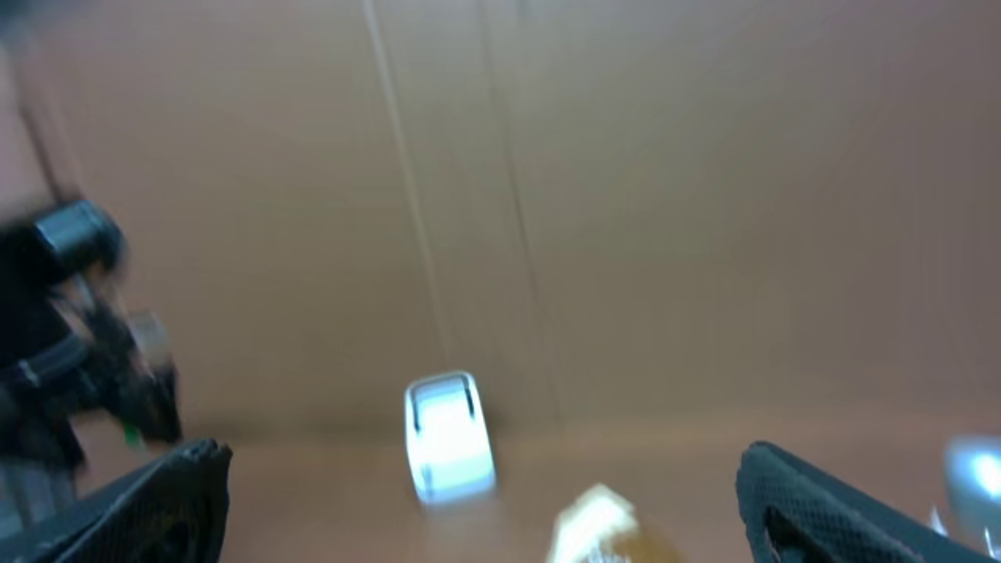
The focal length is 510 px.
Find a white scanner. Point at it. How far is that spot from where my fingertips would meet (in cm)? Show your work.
Where the fingertips would meet: at (494, 465), depth ≈ 9.5 cm
White scanner: at (449, 455), depth ≈ 55.0 cm
Forward = object depth − fingertip depth = 55.0 − 9.5 = 45.5 cm
Right of the fingertips ≈ -5.0 cm
Down from the fingertips ≈ 15.7 cm
Total distance = √(forward² + right² + down²) = √(45.5² + (-5.0)² + 15.7²) = 48.4 cm
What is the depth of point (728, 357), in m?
0.590
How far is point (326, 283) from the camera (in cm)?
74.2
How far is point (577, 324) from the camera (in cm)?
63.6
